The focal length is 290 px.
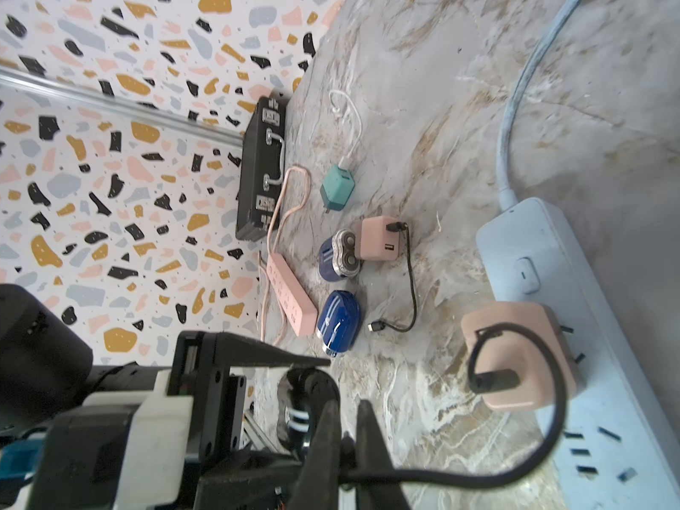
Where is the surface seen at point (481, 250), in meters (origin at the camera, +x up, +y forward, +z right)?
(0.003, 0.179, 0.090)

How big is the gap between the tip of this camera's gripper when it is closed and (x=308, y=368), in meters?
0.12

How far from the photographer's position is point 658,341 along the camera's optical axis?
12.7 cm

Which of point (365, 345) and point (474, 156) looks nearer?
point (474, 156)

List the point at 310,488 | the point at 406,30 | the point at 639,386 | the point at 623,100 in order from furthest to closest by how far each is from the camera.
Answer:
1. the point at 406,30
2. the point at 623,100
3. the point at 639,386
4. the point at 310,488

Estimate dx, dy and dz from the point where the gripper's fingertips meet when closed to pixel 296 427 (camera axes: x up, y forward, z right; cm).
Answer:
(-5.5, 9.2, -3.2)

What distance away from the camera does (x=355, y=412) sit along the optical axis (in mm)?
333

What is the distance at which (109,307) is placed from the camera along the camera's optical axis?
0.69 meters

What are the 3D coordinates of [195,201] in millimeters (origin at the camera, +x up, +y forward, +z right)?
(140, 811, -404)

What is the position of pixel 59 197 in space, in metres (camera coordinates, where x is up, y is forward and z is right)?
(0.124, 0.675, -0.646)

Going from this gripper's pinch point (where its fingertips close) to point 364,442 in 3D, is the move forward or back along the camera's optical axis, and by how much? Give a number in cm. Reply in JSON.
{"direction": "back", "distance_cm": 2.1}

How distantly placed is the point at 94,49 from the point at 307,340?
2.334 ft

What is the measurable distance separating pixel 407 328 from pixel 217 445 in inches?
6.74

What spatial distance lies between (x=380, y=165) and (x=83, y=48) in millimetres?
703

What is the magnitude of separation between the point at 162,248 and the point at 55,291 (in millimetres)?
219

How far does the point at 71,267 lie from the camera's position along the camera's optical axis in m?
0.67

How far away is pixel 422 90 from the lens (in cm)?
28.0

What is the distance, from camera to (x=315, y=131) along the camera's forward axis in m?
0.52

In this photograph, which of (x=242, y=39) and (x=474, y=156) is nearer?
(x=474, y=156)

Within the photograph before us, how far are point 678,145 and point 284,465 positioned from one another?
0.861ft

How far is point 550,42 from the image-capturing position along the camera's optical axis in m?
0.18

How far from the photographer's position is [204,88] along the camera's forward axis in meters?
0.70

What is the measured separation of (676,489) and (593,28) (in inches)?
8.29

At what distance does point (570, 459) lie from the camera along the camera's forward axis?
0.13 m

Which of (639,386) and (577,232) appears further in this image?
(577,232)

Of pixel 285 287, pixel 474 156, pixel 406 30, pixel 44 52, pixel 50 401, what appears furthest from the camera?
pixel 44 52

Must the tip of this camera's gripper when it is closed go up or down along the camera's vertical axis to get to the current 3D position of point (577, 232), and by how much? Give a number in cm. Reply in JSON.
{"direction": "up", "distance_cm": 6.2}
